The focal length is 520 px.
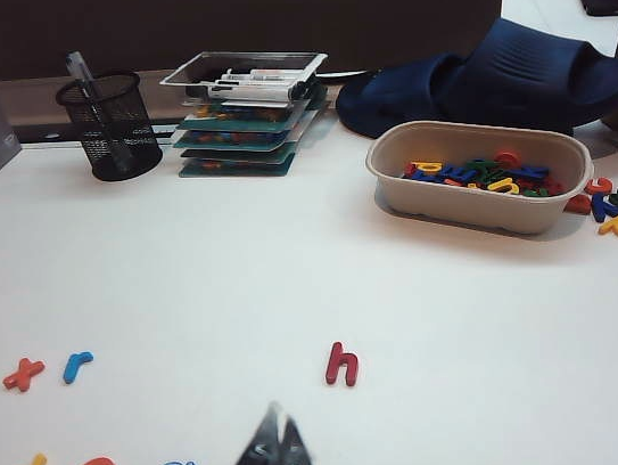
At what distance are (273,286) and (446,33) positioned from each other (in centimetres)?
43.9

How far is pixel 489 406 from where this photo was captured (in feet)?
1.05

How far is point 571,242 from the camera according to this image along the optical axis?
1.393 ft

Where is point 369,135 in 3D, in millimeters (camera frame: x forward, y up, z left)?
(615, 116, -72)

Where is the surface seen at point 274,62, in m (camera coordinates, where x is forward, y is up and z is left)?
(0.637, 0.209, 0.042)

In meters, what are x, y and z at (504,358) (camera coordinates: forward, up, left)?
(0.345, -0.085, -0.132)

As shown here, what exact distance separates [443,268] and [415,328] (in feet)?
0.23

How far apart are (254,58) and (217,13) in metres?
0.11

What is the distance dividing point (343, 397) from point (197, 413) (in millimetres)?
97

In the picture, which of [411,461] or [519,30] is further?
[519,30]

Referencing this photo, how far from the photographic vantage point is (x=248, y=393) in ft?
1.16

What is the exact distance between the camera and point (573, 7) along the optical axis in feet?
2.83

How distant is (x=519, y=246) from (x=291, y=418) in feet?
0.78

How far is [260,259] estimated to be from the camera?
464 mm

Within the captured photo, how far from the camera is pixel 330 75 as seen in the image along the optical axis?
729 mm

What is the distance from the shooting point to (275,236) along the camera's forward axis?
487mm

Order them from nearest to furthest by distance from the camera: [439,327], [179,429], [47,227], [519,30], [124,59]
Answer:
1. [179,429]
2. [439,327]
3. [519,30]
4. [47,227]
5. [124,59]

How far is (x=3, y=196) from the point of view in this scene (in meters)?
0.62

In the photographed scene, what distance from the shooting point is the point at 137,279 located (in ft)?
1.53

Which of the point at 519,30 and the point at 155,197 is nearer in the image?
the point at 519,30

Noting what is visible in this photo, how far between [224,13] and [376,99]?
0.26 meters

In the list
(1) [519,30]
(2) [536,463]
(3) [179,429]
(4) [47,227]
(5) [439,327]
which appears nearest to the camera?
(2) [536,463]

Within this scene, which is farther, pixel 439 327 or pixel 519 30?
pixel 519 30
